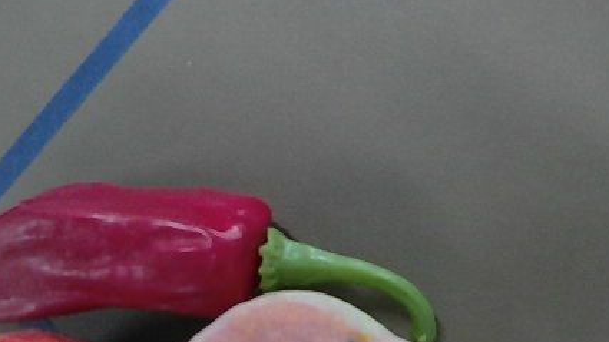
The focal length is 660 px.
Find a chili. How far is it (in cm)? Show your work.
Pixel: (79, 246)
Opposite edges: (159, 310), (164, 190)
Apparent size = √((164 − 159)² + (310 − 190)²) = 120 px
True size ≈ 3.3 cm
Distance = focal length × true size / apparent size = 660 × 3.3 / 120 = 18.1 cm
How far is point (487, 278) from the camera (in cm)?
18.4
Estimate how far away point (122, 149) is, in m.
0.221
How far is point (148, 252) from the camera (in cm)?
17.5
